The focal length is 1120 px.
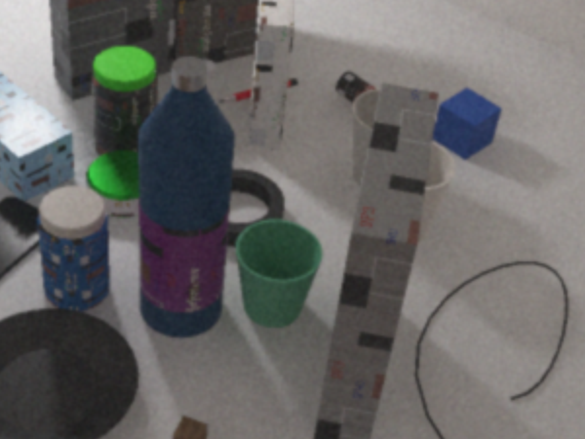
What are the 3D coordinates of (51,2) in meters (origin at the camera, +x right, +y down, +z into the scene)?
(-0.294, -0.264, 1.356)

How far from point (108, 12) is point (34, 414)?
0.528 meters

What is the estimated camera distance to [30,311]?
1125 millimetres

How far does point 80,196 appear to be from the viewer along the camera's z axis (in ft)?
3.636

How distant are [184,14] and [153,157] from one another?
0.469m

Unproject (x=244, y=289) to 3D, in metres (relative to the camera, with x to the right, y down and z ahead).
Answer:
(-0.049, 0.072, 1.143)

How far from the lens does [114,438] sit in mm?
1051

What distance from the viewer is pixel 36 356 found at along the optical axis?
1107mm

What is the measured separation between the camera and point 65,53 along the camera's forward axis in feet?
4.507

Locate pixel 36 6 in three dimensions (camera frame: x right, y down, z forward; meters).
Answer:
(-0.359, -0.298, 1.555)

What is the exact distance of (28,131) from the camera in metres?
1.255

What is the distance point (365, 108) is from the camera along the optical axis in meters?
1.326

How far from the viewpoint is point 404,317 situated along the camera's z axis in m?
1.198

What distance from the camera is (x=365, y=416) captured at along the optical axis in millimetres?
1024
